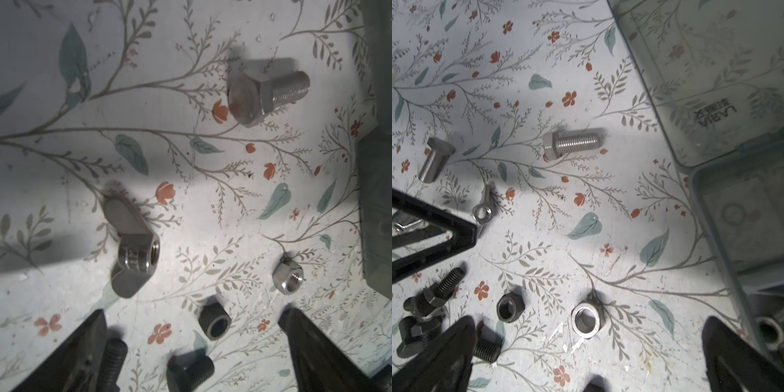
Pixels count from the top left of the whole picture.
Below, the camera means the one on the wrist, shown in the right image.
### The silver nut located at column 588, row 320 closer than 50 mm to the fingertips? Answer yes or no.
No

